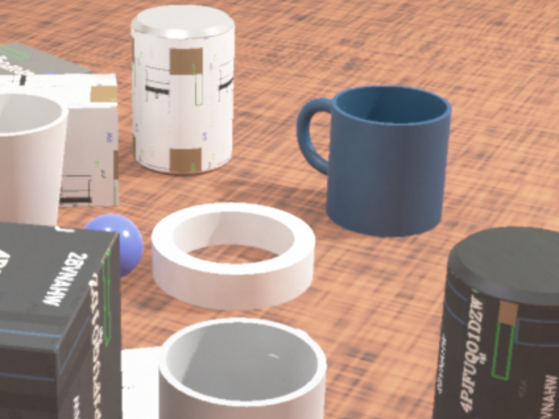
**distance camera the point at column 439, row 274
Answer in centimetres.**
80.8 cm

**distance camera the cup at column 7, row 160
Answer in centimetres.**
75.3 cm

**distance camera the can at column 521, row 363
Answer in centimetres.**
56.6 cm

**distance camera the point at column 473, row 318
Answer in centimetres.**
57.0 cm

**distance camera the point at column 418, row 135
Answer in centimetres.**
82.7 cm

**distance camera the point at column 174, row 225
Answer in centimetres.**
80.1 cm

